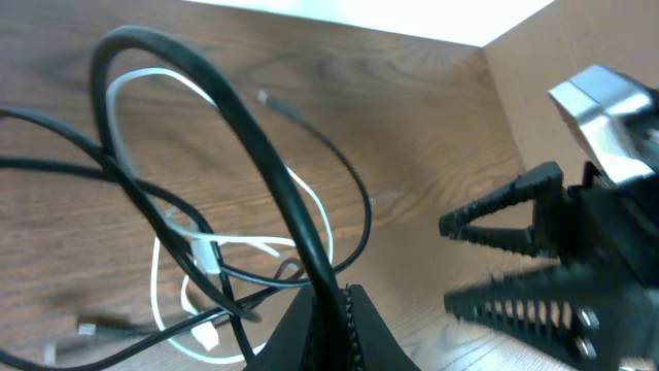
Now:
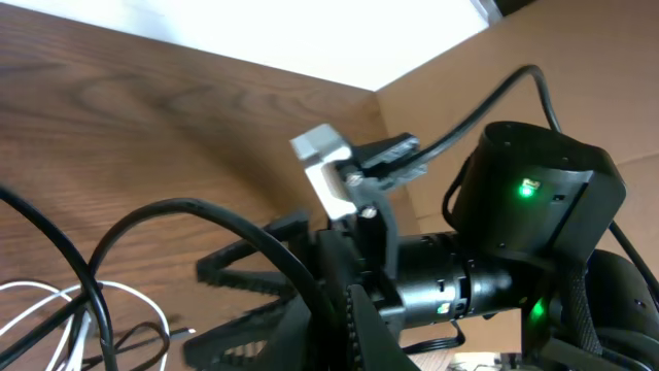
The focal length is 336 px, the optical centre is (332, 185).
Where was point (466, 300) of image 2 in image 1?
moved
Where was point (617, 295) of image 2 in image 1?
moved
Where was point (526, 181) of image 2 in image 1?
moved
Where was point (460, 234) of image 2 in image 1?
moved
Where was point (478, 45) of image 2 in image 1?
out of view
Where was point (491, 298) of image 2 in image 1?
moved
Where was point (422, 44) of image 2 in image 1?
out of view
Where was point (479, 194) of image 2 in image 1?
moved
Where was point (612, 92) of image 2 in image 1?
out of view
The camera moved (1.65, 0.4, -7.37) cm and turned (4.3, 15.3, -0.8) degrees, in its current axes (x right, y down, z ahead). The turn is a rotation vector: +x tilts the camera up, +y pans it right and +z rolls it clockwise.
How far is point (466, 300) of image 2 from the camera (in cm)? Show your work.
Same point in image 1: it moved, so can't triangulate
Depth by eye ≈ 19.7 cm
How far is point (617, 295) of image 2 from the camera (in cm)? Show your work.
Same point in image 1: it moved, so can't triangulate
Depth by eye ≈ 19.0 cm
